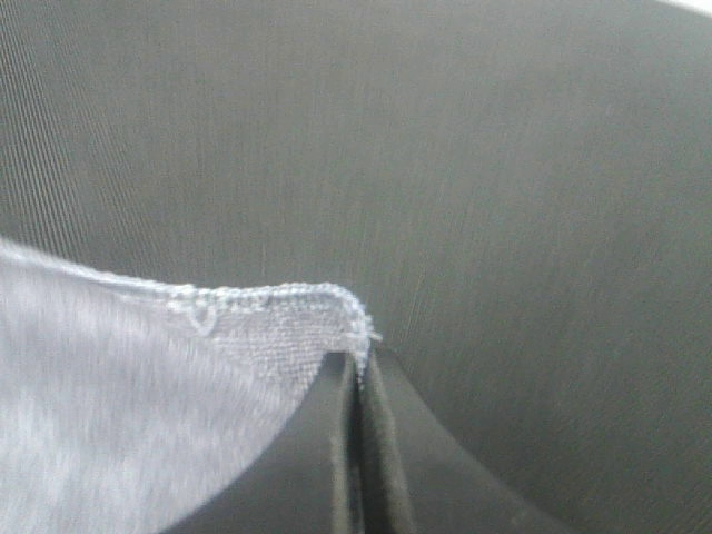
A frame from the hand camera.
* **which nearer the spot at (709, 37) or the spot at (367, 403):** spot at (367, 403)
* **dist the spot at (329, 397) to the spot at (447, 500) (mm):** 32
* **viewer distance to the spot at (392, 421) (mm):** 87
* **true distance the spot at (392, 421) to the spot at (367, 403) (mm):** 16
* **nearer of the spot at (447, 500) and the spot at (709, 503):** spot at (447, 500)
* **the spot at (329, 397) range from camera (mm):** 94
